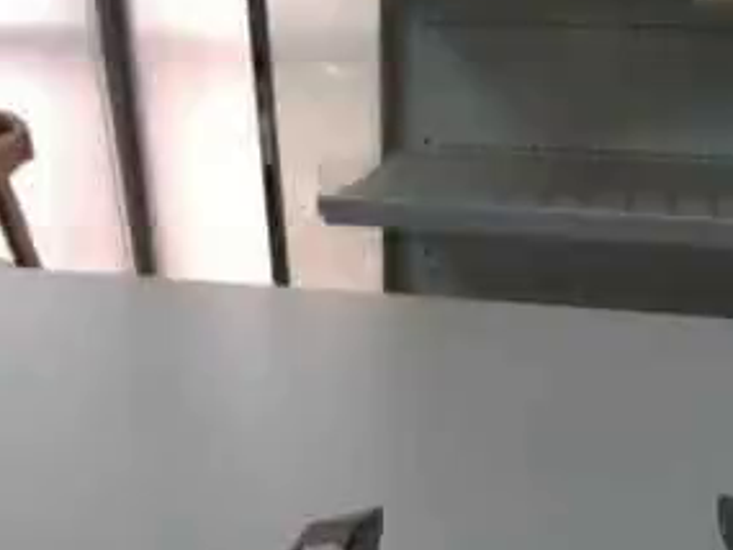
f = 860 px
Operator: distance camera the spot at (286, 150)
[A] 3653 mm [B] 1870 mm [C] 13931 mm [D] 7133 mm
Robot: [B]
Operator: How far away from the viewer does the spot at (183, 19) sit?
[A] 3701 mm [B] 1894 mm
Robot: [B]
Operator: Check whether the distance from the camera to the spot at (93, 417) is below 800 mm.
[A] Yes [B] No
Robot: [A]
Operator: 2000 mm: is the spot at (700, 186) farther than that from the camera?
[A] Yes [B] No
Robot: [B]
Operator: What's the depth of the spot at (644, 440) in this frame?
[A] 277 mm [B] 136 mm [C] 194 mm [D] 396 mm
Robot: [D]
